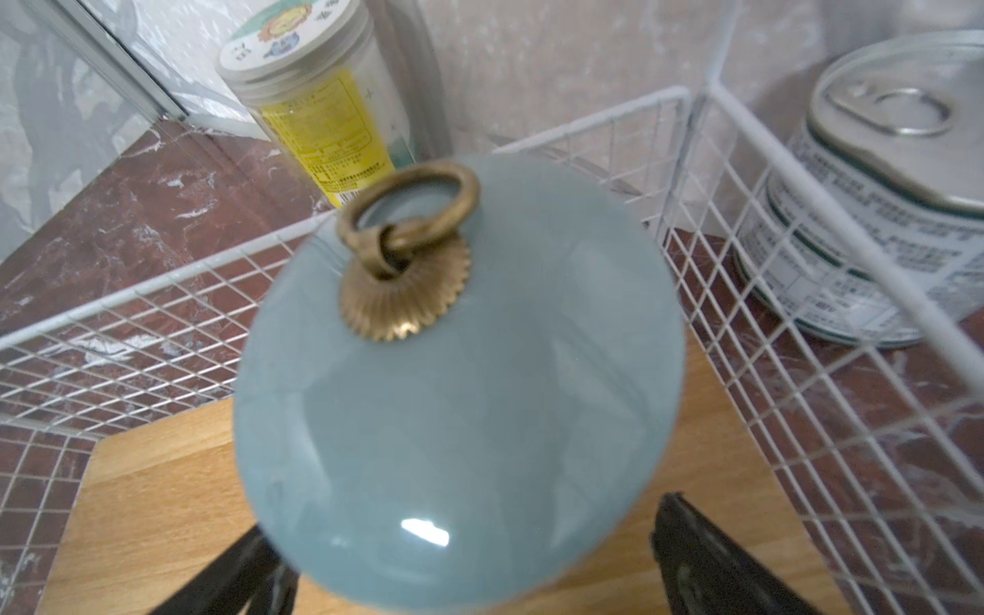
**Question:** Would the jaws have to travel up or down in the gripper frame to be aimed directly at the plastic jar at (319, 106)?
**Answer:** up

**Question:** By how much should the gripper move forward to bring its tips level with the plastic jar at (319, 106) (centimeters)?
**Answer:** ~13.9cm

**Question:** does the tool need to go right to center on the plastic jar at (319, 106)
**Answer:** nope

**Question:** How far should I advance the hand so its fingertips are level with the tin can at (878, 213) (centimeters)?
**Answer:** ~3.5cm

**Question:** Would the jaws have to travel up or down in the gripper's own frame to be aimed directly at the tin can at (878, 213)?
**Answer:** up

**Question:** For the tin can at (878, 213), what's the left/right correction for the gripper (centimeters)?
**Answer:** 11.0cm to the right

